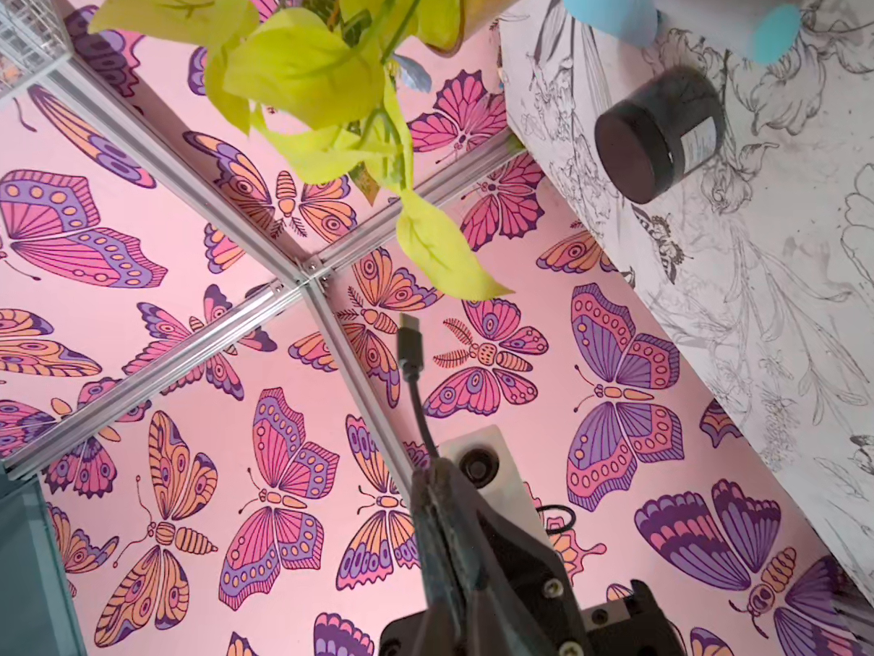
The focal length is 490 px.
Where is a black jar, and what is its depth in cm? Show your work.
Pixel: (661, 131)
Endpoints: (633, 93), (688, 172)
Size in pixels = √((688 − 633)² + (172 − 93)²) = 96 px
Real size ≈ 6.3 cm
Depth = focal length × real size ÷ size in pixels = 490 × 6.3 ÷ 96 = 32.2 cm
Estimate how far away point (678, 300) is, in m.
0.540
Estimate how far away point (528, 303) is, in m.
0.751
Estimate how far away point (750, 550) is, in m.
0.626
